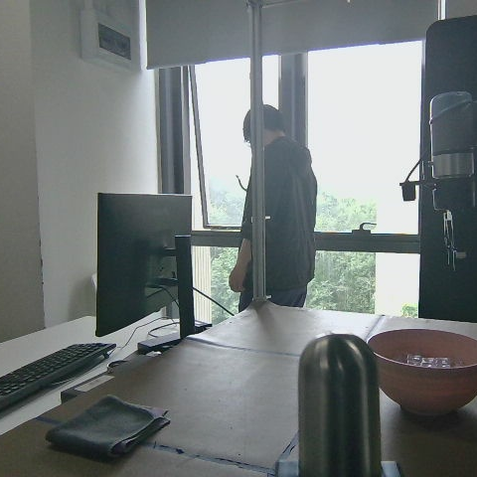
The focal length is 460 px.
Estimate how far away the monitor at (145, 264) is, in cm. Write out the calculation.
True size ≈ 31.7 cm
Edges: (145, 194), (145, 316)
Size in the image = 316 - 194 = 122 px
Distance = focal length × true size / size in the image = 460 × 31.7 / 122 = 119.5 cm
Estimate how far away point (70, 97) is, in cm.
236.6
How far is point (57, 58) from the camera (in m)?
2.273
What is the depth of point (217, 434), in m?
0.664
